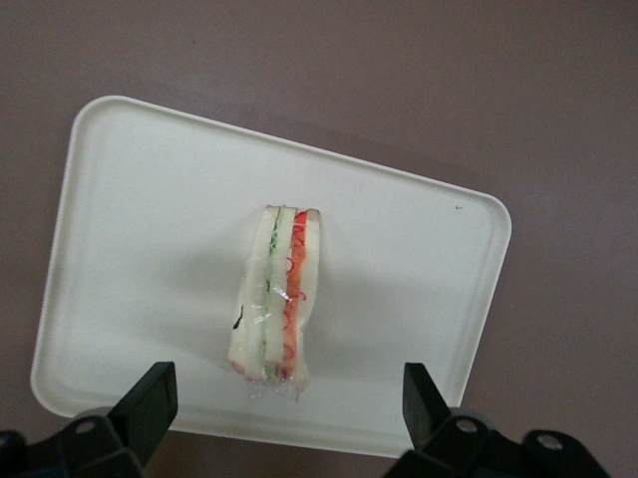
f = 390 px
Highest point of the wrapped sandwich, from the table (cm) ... 10.4
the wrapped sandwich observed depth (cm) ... 26.9
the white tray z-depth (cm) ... 31.4
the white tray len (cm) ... 38.1
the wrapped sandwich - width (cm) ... 5.4
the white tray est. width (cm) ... 26.8
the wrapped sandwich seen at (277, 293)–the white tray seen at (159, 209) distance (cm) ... 12.7
